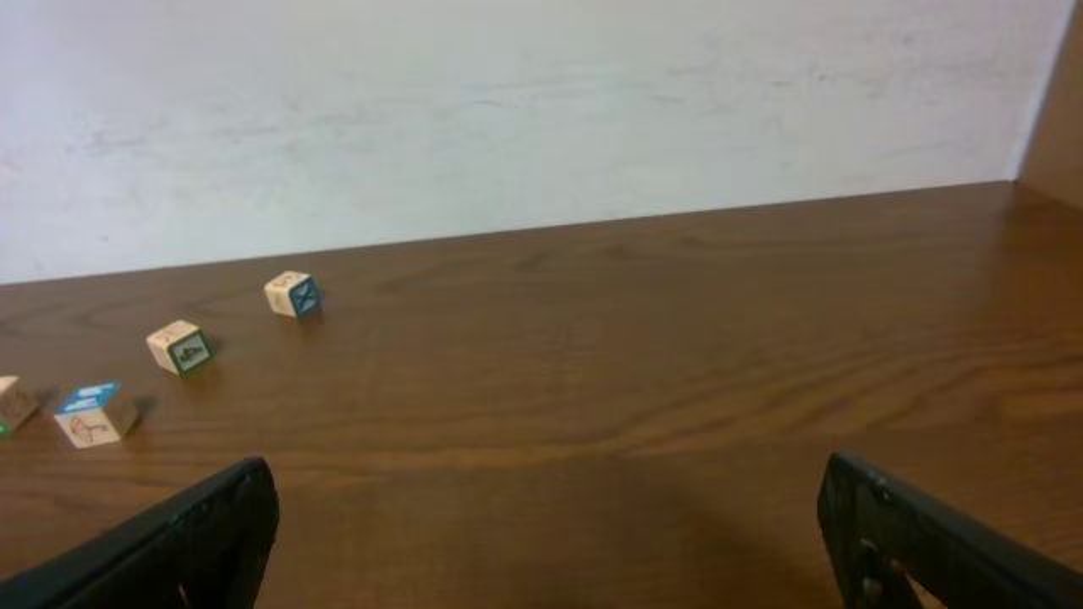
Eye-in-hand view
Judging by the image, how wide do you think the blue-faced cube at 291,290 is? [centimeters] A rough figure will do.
4 centimeters
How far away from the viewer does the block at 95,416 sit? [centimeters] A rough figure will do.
36 centimeters
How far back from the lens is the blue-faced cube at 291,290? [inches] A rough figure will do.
19 inches
